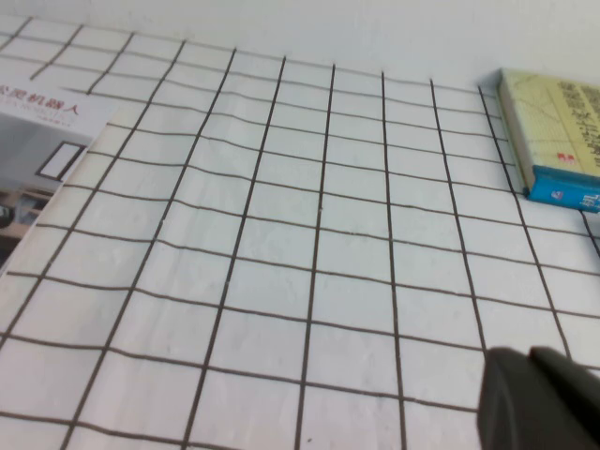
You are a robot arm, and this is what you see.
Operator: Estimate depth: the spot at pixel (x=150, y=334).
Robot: Depth: 28.6 cm.
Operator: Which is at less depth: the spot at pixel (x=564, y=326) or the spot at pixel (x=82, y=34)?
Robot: the spot at pixel (x=564, y=326)
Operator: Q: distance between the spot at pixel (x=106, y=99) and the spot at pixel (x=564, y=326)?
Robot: Approximately 35.7 cm.
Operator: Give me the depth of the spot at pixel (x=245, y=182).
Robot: Estimated at 39.0 cm.
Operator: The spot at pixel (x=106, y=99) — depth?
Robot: Roughly 44.0 cm.
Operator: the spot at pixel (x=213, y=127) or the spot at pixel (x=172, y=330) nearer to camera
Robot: Should be the spot at pixel (x=172, y=330).
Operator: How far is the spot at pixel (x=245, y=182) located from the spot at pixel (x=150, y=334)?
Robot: approx 14.0 cm
